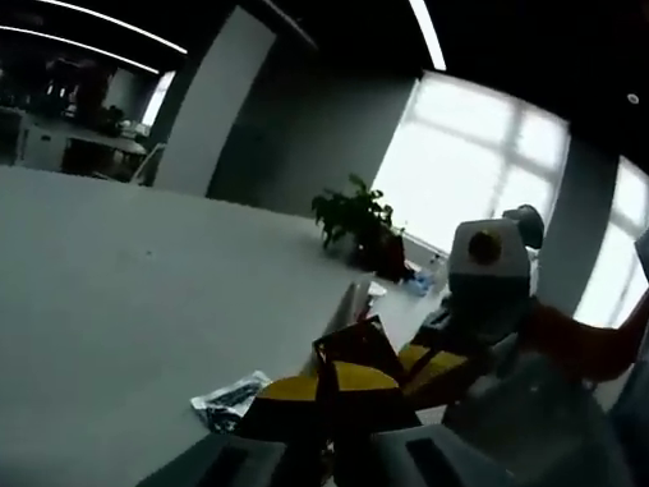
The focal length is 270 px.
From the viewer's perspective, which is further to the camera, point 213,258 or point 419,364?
point 213,258

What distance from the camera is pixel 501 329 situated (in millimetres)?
148

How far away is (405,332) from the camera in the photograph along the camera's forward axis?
66.2 cm

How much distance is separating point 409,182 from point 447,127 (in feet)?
2.355

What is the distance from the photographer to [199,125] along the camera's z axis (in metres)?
2.456

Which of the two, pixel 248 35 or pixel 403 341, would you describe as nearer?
pixel 403 341

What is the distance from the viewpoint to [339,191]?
2843 millimetres

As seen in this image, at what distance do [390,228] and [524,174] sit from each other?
73.70 inches

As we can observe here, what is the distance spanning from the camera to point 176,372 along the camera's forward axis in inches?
10.12

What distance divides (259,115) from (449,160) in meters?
2.504

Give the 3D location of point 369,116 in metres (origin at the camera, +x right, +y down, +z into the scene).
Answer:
(0.498, -1.369, 2.687)

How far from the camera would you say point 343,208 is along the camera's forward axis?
1120 millimetres

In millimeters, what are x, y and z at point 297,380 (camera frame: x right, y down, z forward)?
(-10, 50, 90)

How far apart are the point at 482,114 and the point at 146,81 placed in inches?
245.39

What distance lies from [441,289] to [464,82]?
227.4 centimetres

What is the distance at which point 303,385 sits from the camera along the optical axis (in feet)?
0.283

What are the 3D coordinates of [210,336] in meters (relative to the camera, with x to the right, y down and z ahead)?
(-0.164, 0.135, 0.350)

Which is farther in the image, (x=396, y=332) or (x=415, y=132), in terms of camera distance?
(x=415, y=132)

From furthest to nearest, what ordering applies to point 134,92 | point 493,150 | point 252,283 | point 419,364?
point 134,92
point 493,150
point 252,283
point 419,364

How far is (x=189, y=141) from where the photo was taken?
245.2cm

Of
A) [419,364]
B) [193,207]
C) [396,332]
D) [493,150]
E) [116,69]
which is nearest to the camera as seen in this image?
[419,364]

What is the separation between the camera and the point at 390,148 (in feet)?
8.669

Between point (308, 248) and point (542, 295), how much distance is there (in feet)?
7.312
